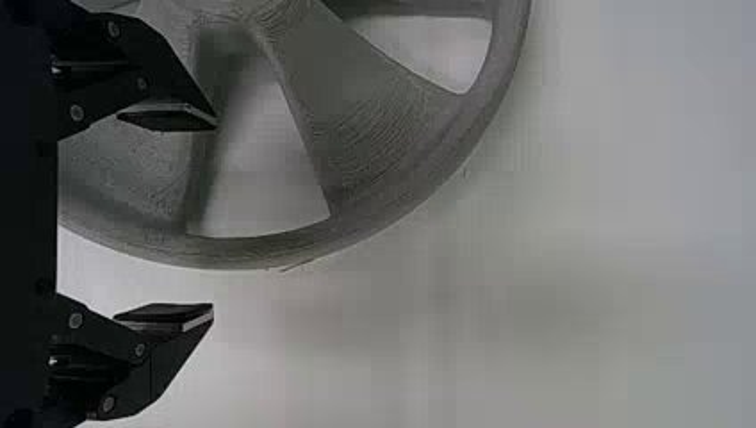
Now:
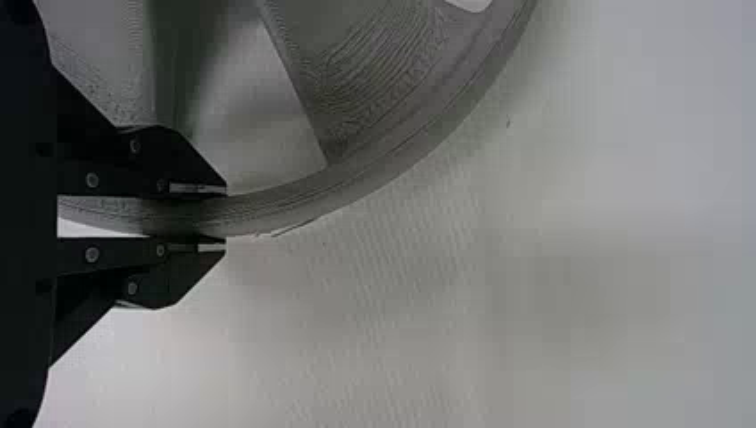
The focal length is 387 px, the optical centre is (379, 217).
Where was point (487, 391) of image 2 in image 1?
[435, 398]
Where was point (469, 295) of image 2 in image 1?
[424, 316]
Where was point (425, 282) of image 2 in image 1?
[387, 304]
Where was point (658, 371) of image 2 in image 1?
[579, 387]
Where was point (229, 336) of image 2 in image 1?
[218, 342]
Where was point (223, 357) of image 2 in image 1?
[213, 360]
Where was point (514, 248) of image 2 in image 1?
[463, 279]
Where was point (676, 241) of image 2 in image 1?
[598, 279]
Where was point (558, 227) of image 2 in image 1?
[501, 262]
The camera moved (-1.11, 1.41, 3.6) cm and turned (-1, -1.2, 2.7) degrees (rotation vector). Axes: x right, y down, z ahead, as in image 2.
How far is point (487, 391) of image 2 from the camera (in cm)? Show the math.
In image 1: (435, 398)
Lens distortion: small
Corrected for the turn = (435, 398) rotated by (1, 1.2, -2.7) degrees = (451, 387)
Parallax in x = 451 - 487 = -36 px
Pixels from centre = 451 - 379 = 72 px
Depth = (focal length * move right - pixels from centre * move ahead) / parallax = (387 * (-1.11) - 72 * 3.6) / (-36) = (-429.57 - 259.2) / (-36) = -688.77 / (-36) = 19.1 cm
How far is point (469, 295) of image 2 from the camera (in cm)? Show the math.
In image 1: (424, 316)
Lens distortion: small
Corrected for the turn = (424, 316) rotated by (1, 1.2, -2.7) degrees = (436, 307)
Parallax in x = 436 - 469 = -33 px
Pixels from centre = 436 - 379 = 57 px
Depth = (focal length * move right - pixels from centre * move ahead) / parallax = (387 * (-1.11) - 57 * 3.6) / (-33) = (-429.57 - 205.2) / (-33) = -634.77 / (-33) = 19.2 cm
